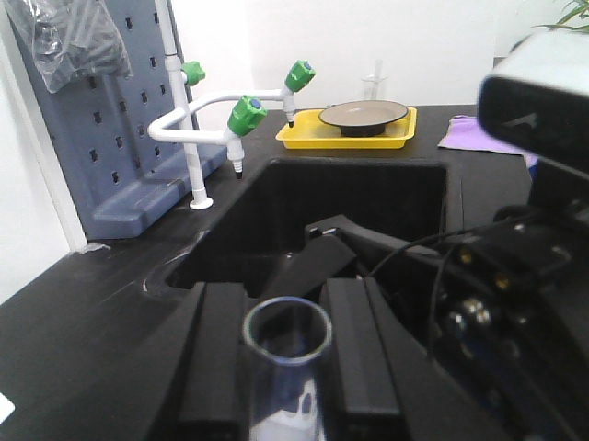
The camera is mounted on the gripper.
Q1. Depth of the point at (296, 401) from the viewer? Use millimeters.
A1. 97

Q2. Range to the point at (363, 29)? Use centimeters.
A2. 127.2

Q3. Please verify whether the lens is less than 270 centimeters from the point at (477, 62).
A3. Yes

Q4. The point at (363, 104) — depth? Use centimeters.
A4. 118.3

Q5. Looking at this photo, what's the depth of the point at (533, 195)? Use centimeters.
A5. 19.4

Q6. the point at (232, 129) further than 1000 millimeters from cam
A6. No

